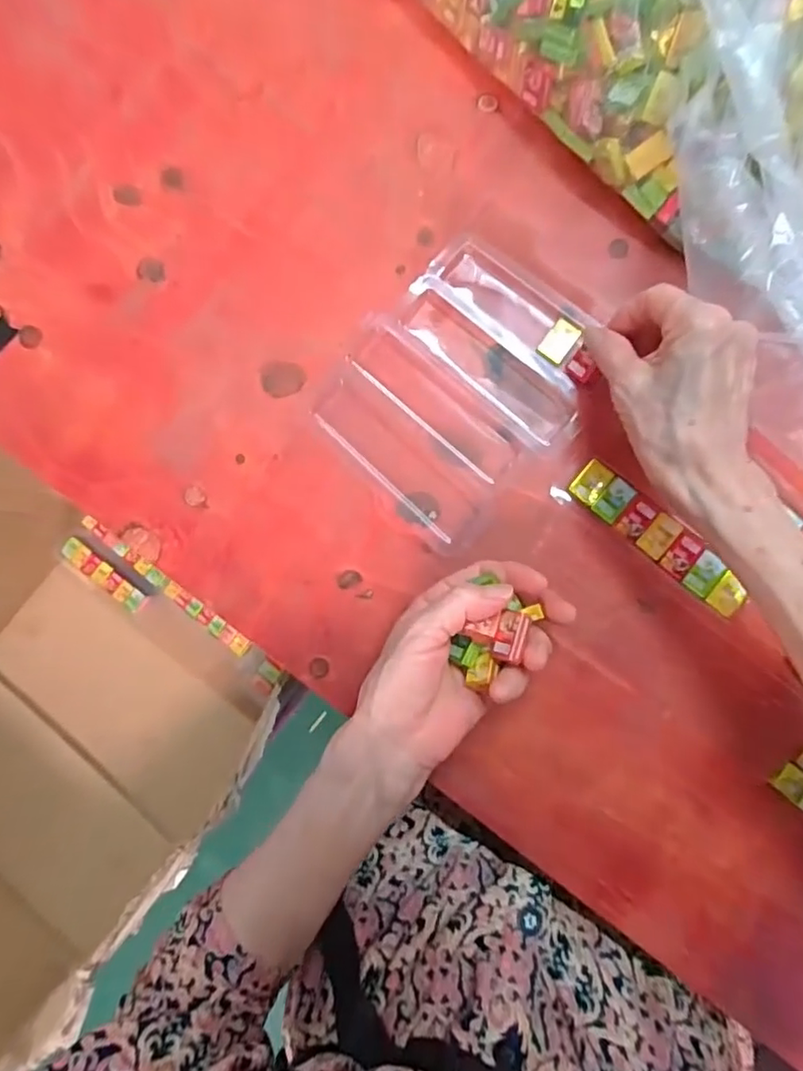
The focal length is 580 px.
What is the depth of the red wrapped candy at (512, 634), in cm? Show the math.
Edges: (518, 610), (501, 664)
Physical span ≈ 2.9 cm
Apparent span = √((518 − 501)² + (664 − 610)²) = 57 px
Depth = focal length × physical span ÷ apparent span = 580 × 2.9 ÷ 57 = 29.5 cm
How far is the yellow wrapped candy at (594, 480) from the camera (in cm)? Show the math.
Edges: (604, 465), (576, 500)
Physical span ≈ 2.7 cm
Apparent span = √((604 − 576)² + (500 − 465)²) = 45 px
Depth = focal length × physical span ÷ apparent span = 580 × 2.7 ÷ 45 = 34.8 cm
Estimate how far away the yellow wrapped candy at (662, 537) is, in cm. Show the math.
Edges: (675, 518), (645, 554)
Physical span ≈ 2.8 cm
Apparent span = √((675 − 645)² + (554 − 518)²) = 47 px
Depth = focal length × physical span ÷ apparent span = 580 × 2.8 ÷ 47 = 34.6 cm
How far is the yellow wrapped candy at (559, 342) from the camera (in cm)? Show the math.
Edges: (576, 323), (547, 361)
Physical span ≈ 3.0 cm
Apparent span = √((576 − 547)² + (361 − 323)²) = 48 px
Depth = focal length × physical span ÷ apparent span = 580 × 3.0 ÷ 48 = 36.2 cm
